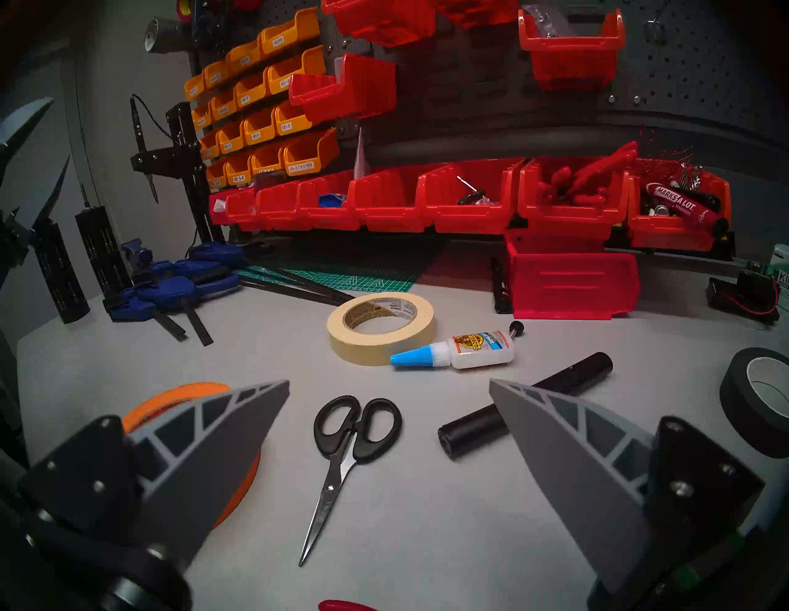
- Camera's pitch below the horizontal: 27 degrees
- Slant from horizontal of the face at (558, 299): 84 degrees
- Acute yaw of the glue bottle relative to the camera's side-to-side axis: 2 degrees
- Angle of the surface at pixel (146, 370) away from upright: 90 degrees
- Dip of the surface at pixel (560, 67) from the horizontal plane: 47 degrees
